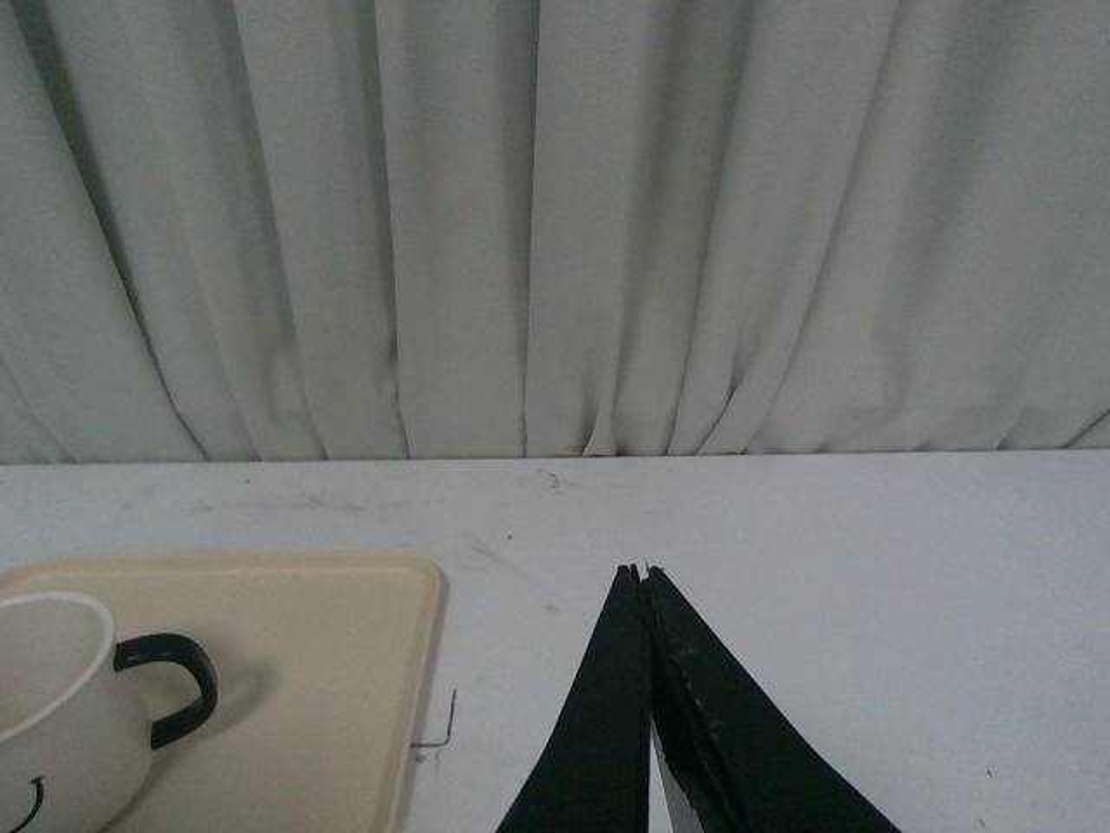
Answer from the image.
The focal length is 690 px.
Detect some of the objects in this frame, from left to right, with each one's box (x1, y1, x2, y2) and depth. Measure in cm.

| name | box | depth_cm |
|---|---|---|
| white curtain | [0, 0, 1110, 462] | 46.5 |
| beige tray | [0, 555, 441, 833] | 41.6 |

